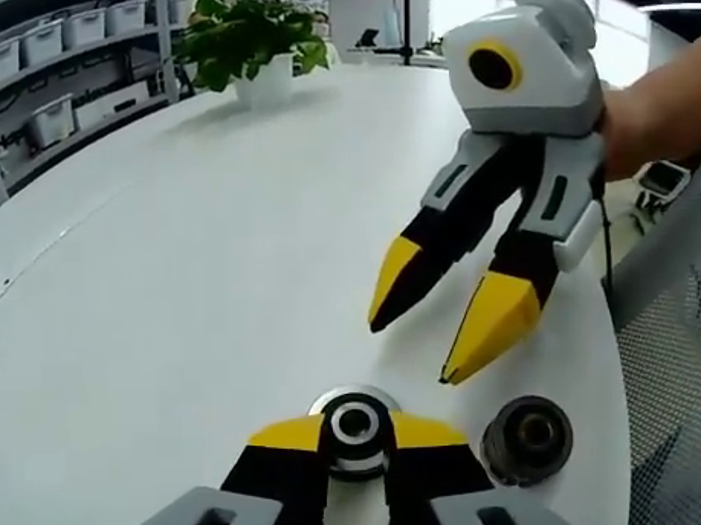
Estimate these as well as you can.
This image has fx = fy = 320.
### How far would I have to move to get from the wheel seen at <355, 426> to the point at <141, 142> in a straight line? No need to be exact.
74 centimeters.

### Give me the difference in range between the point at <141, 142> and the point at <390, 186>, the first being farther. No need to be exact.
26 centimeters.

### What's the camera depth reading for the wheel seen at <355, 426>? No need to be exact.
12 centimeters.

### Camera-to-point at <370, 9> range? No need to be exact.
393 centimeters.

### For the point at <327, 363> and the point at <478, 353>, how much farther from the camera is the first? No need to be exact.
5 centimeters.

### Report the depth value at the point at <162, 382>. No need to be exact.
15 centimeters.

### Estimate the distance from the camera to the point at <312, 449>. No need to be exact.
8 centimeters.

